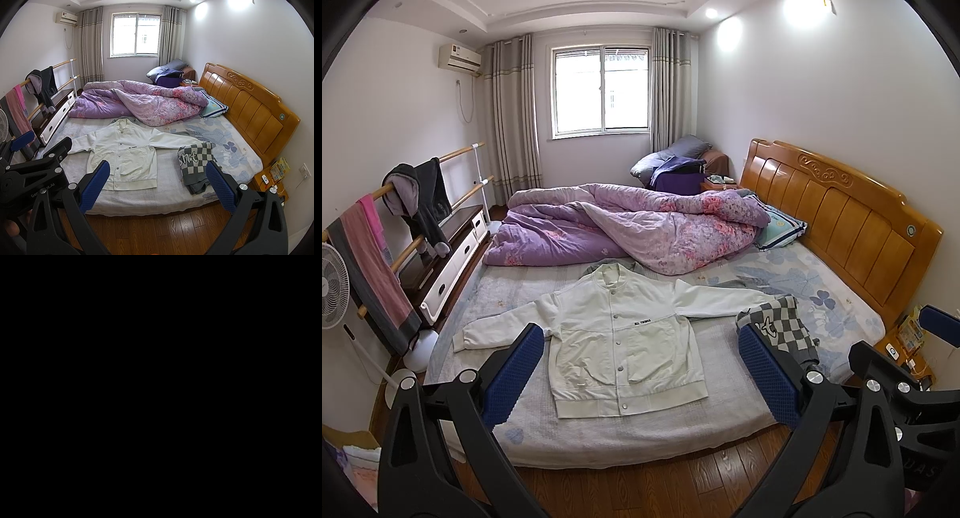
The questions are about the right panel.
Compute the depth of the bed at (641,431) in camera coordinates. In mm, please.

480

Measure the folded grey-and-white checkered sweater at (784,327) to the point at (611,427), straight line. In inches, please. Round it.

23

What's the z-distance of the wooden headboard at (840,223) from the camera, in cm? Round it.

93

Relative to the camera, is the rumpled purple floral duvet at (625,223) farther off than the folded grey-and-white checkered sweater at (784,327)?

yep

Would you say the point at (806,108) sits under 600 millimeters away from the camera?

nope

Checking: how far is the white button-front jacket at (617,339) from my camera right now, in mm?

708

